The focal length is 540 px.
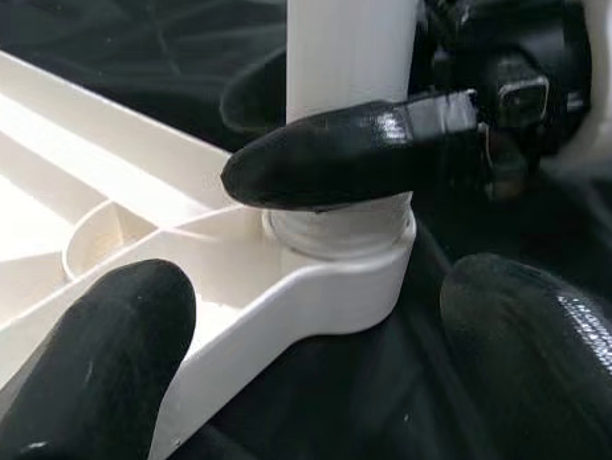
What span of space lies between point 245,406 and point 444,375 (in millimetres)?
60

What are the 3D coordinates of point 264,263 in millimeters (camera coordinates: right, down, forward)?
(-14, 11, 173)

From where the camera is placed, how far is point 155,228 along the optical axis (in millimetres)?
171

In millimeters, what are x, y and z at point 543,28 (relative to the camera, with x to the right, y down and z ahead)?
(60, -51, 142)

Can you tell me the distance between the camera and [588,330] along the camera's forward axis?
0.07 metres

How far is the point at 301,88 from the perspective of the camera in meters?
0.14

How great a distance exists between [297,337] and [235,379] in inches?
1.12

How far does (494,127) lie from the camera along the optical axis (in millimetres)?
136

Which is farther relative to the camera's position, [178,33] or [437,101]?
[178,33]

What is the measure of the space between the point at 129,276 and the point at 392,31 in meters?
0.09

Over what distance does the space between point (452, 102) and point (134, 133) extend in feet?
0.52

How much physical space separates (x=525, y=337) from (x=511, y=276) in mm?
13

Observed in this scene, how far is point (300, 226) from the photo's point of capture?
157 mm

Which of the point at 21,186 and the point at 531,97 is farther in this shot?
the point at 21,186

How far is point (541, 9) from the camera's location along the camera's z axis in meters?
0.14

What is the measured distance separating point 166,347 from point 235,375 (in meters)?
0.07

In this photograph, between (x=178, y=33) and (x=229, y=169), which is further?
(x=178, y=33)

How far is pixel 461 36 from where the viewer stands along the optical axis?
0.14 meters

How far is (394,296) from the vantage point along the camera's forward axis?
0.18 metres

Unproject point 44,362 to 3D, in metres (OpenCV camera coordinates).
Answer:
(-0.031, 0.016, 0.061)

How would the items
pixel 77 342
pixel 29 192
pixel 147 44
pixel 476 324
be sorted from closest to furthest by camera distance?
pixel 77 342 → pixel 476 324 → pixel 29 192 → pixel 147 44

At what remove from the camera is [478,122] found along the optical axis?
0.13 metres

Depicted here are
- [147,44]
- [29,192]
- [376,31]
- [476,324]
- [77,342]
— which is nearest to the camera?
[77,342]
